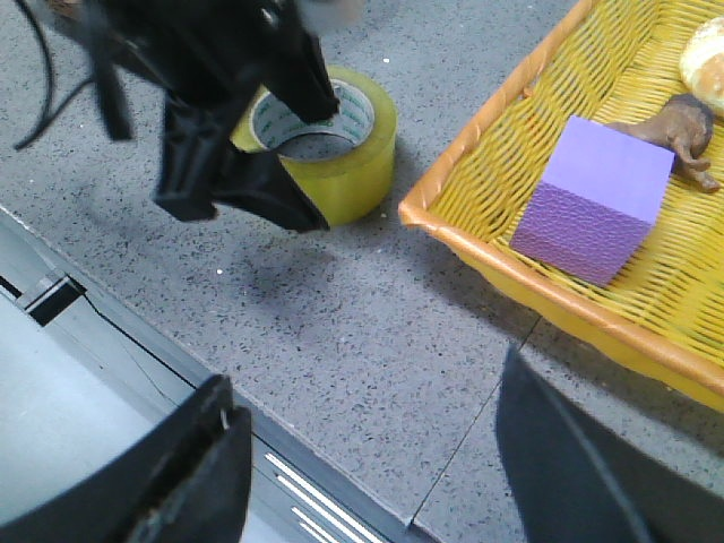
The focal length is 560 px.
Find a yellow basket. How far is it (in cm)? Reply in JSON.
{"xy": [604, 67], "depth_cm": 42.6}
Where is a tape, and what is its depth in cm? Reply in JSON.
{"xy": [345, 186], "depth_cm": 34.4}
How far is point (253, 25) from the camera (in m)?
0.237
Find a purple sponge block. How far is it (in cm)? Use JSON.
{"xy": [592, 212], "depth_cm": 29.0}
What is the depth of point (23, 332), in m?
1.265
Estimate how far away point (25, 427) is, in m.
1.142
